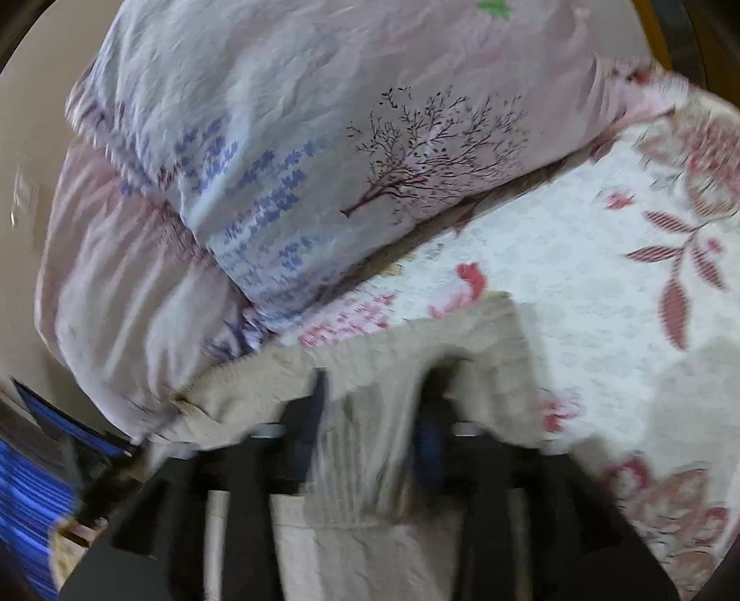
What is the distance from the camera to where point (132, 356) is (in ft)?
0.838

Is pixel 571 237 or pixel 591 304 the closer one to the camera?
pixel 591 304

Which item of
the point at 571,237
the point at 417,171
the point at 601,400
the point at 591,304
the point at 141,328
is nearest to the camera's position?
the point at 601,400

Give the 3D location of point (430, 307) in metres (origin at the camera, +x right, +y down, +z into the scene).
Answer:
(0.039, 0.004, 0.185)

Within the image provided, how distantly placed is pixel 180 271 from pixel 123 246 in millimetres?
71

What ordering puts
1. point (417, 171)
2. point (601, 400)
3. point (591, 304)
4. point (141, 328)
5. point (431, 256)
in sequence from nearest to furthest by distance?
point (601, 400) < point (591, 304) < point (417, 171) < point (431, 256) < point (141, 328)

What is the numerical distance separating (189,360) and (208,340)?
3.5 centimetres

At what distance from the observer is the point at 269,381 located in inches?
9.43

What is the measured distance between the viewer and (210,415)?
0.271m

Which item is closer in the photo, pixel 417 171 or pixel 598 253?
pixel 598 253

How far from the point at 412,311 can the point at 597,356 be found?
12.0cm

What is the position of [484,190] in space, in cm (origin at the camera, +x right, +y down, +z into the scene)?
(8.6, -8.2, 19.5)

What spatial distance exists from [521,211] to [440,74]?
0.344 ft

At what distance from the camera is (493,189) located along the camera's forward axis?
201 millimetres

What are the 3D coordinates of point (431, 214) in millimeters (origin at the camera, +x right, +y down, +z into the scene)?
(46, -64, 209)

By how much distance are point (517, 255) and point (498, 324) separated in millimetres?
65

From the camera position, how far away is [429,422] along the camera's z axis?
0.271 feet

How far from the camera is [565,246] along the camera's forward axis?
0.143m

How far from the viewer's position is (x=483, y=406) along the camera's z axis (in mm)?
105

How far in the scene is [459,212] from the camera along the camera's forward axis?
0.698ft

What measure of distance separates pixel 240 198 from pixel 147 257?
13.8 cm

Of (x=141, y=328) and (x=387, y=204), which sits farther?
(x=141, y=328)

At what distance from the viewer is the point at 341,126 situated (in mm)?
148
